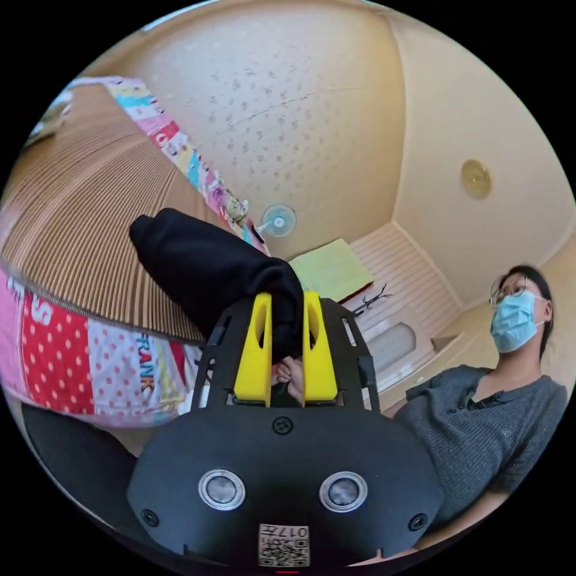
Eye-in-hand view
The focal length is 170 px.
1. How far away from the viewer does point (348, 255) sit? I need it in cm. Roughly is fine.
approximately 293 cm
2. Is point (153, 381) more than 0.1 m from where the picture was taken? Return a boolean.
true
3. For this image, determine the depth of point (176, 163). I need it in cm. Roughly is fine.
approximately 68 cm
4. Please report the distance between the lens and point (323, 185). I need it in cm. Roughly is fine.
approximately 204 cm
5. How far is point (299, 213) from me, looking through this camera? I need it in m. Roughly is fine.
approximately 2.32 m
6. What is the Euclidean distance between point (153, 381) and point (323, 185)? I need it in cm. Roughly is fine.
approximately 256 cm
